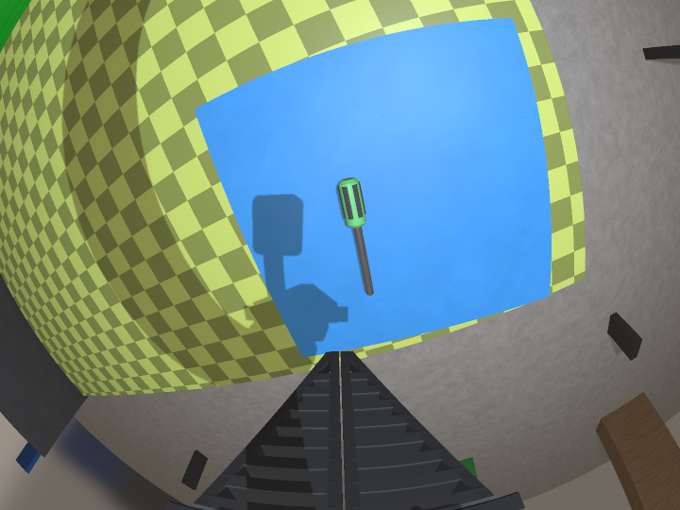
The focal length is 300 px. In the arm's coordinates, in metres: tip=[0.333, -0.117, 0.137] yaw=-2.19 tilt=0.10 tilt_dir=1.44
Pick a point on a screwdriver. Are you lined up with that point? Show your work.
Screwdriver: at (355, 221)
Spot straight below the gripper: (353, 219)
Error right in the image ≈ 0.002 m
Error up in the image ≈ -0.001 m
Image right, in the arm's axes = (cos(yaw), sin(yaw)) = (cos(-2.19), sin(-2.19)) = (-0.580, -0.814)
Image up, in the arm's axes = (-sin(yaw), cos(yaw)) = (0.814, -0.580)
Move = error right · image right + error up · image up = 0.002 · (-0.580, -0.814) + (-0.001) · (0.814, -0.580) = (-0.002, -0.001) m
New position = tip + move = (0.333, -0.117) + (-0.002, -0.001) = (0.331, -0.118) m
Length of the move = √((-0.002)² + (-0.001)²) = 0.002 m
Lined up (within 0.02 m)? 0.002 < 0.02, so yes
